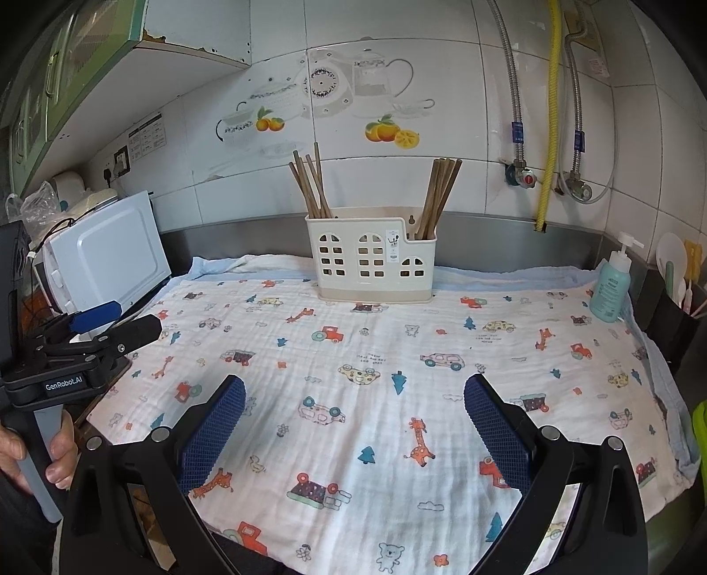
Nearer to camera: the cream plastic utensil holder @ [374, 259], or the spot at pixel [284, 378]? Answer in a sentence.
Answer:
Of the cream plastic utensil holder @ [374, 259] and the spot at pixel [284, 378], nearest the camera position is the spot at pixel [284, 378].
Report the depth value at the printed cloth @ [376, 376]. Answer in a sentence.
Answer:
The distance from the camera to the printed cloth @ [376, 376] comes out to 12.2 in.
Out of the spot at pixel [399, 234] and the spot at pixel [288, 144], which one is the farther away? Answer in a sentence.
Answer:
Out of the spot at pixel [399, 234] and the spot at pixel [288, 144], the one further from the camera is the spot at pixel [288, 144].
